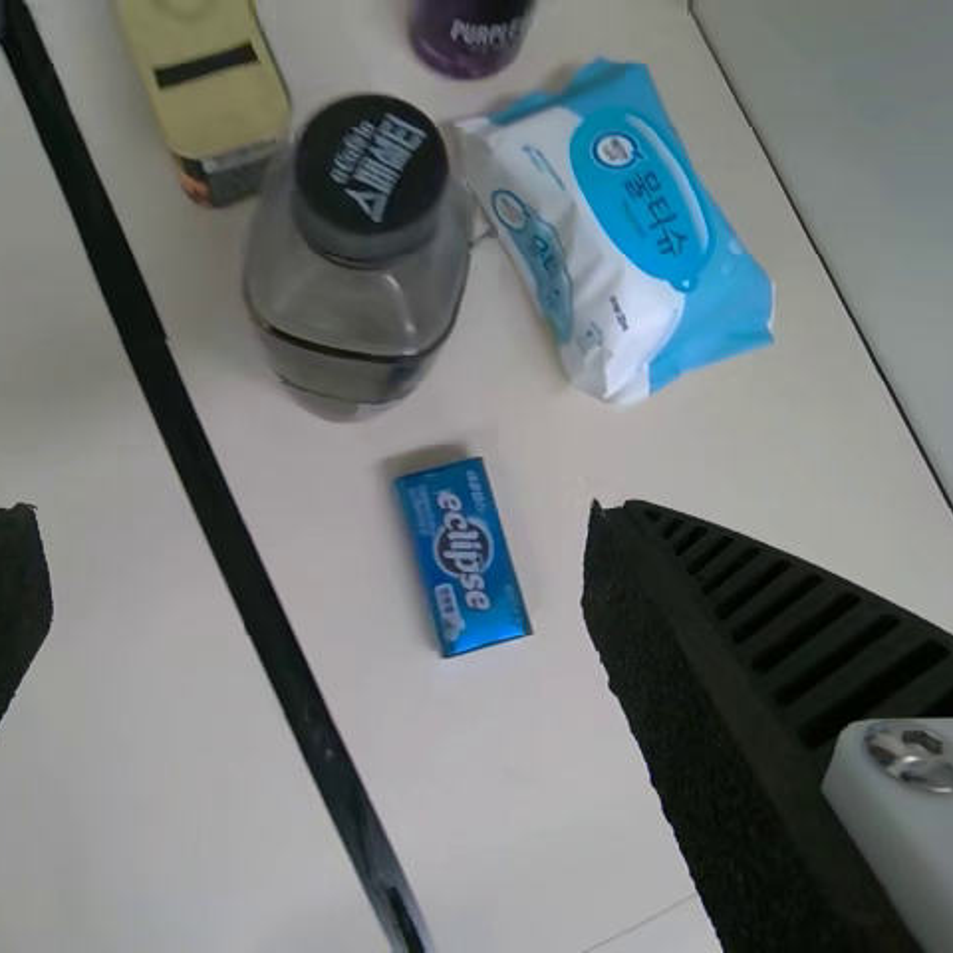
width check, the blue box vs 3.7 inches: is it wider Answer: no
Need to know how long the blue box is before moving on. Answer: around 3.0 inches
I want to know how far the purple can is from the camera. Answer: around 13.9 inches
